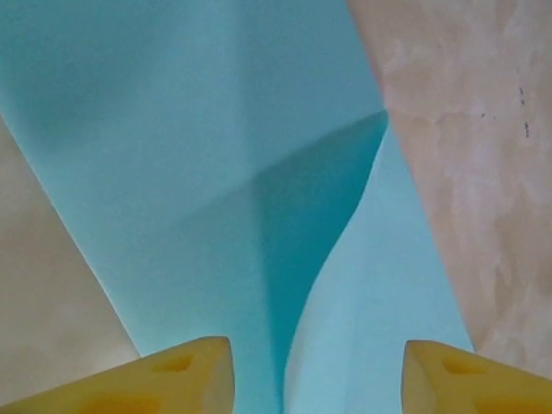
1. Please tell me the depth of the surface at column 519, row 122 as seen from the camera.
It's about 0.213 metres away.
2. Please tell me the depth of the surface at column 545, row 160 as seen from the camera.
It's about 0.226 metres away.
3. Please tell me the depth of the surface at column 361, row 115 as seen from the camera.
It's about 0.157 metres away.
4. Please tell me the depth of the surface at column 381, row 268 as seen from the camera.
It's about 0.163 metres away.
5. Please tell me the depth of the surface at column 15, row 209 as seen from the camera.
It's about 0.103 metres away.
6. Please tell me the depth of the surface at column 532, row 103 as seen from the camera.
It's about 0.219 metres away.
